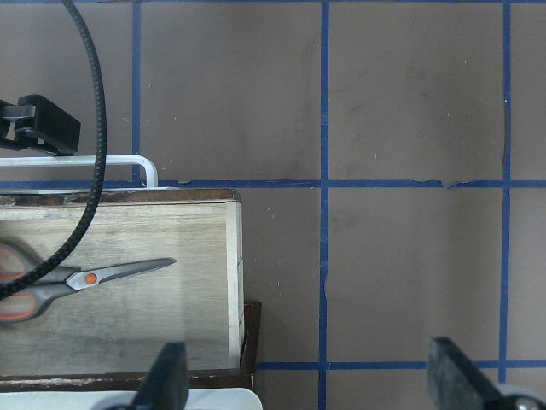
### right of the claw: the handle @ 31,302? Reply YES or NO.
NO

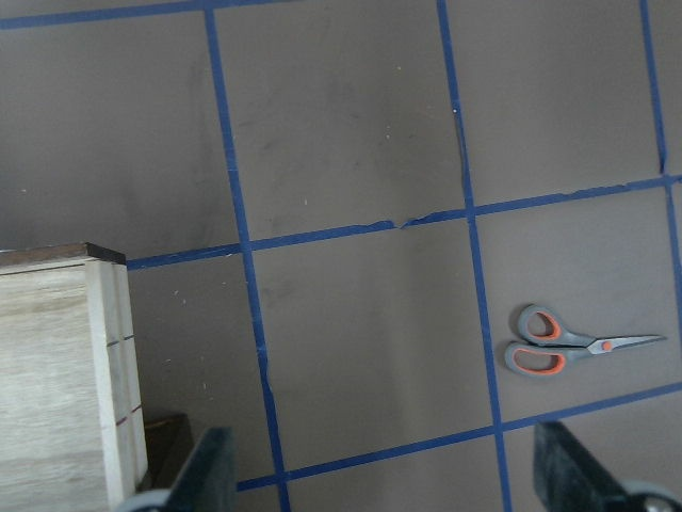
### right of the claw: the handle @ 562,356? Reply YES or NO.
YES

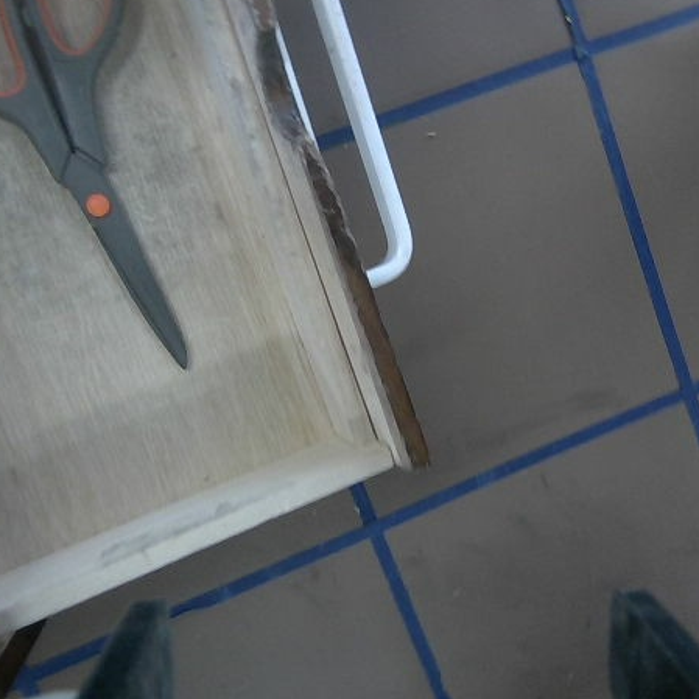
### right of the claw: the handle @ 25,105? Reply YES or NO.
NO

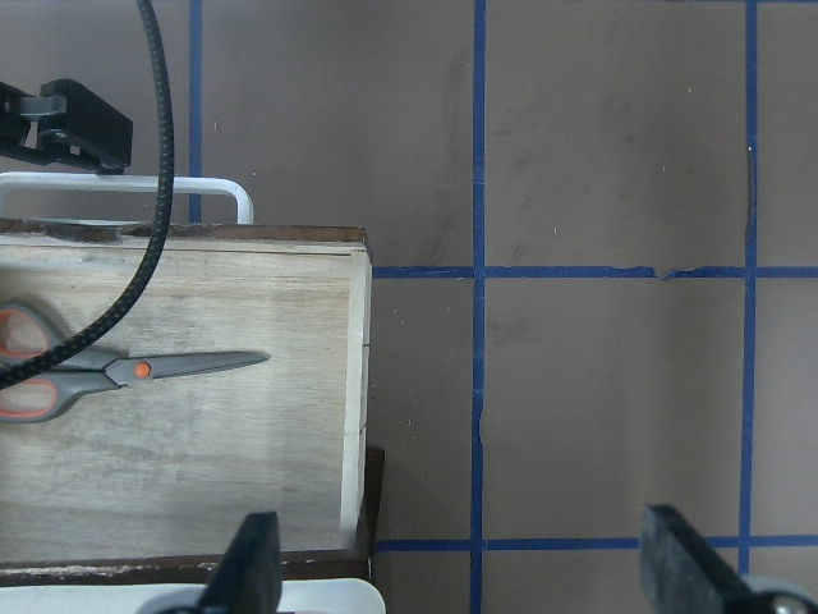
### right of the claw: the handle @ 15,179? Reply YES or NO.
NO

